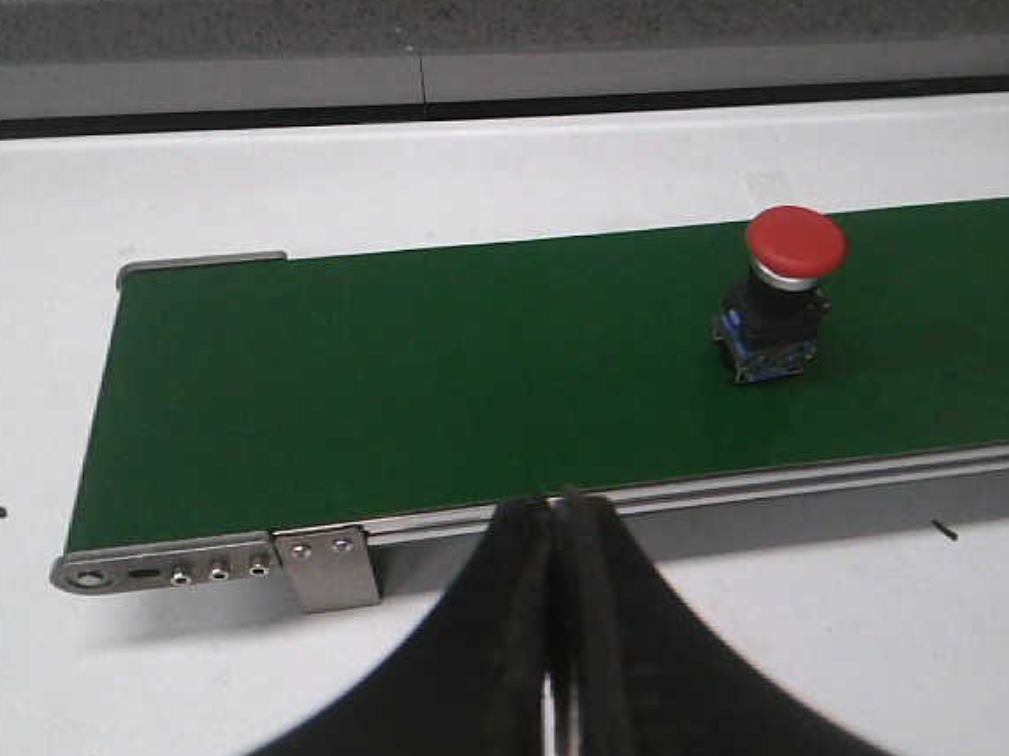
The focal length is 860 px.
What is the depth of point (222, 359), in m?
0.380
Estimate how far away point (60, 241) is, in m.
0.516
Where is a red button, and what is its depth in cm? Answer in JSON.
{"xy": [798, 241], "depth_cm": 32.7}
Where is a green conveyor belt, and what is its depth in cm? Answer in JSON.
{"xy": [282, 394], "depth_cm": 36.9}
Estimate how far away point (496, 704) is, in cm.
7.0
